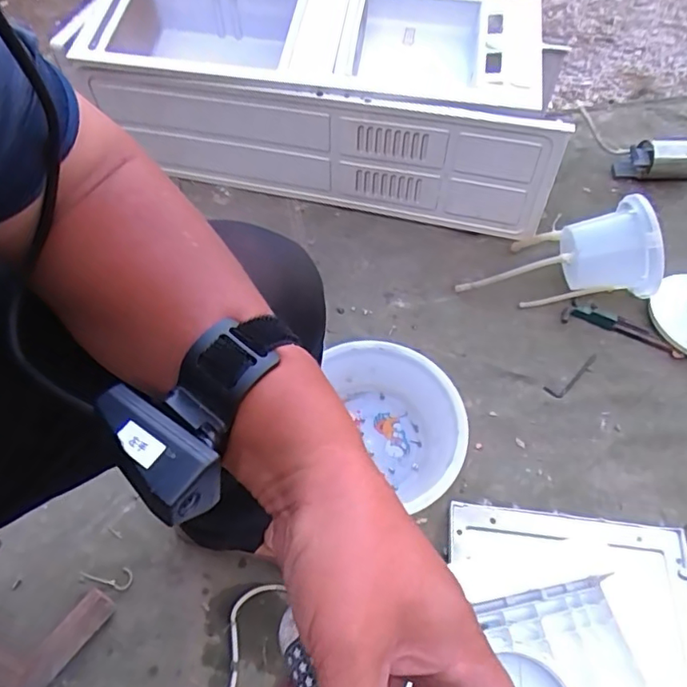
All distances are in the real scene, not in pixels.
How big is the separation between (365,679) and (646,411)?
762 mm

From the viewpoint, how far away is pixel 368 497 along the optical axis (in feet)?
0.775

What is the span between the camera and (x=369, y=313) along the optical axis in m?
0.953

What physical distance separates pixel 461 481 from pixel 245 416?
59.1 cm

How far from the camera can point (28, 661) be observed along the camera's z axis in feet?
2.040

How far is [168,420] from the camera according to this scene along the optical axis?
0.853 ft

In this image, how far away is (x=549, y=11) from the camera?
1496 millimetres

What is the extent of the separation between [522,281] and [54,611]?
83.6cm

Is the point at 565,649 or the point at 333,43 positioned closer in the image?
the point at 565,649

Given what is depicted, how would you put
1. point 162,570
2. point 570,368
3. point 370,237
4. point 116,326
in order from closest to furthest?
point 116,326 → point 162,570 → point 570,368 → point 370,237

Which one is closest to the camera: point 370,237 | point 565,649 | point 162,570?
point 565,649

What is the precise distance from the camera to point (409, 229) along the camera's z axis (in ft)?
3.547

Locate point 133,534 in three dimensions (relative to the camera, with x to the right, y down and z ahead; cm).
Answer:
(-27.4, 24.9, 72.3)

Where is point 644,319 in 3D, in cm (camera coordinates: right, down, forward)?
(49.7, -4.0, 90.8)

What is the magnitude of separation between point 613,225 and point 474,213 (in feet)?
0.798

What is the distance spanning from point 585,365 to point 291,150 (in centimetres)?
64.5

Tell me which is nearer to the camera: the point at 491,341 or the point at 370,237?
the point at 491,341

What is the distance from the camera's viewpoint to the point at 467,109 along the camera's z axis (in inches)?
35.46

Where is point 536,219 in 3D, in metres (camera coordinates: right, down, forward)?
(0.343, -0.221, 0.976)

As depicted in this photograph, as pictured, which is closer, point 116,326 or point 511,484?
point 116,326

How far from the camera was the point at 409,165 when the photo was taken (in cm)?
100.4

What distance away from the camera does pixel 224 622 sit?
2.235ft

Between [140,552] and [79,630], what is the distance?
10.3cm
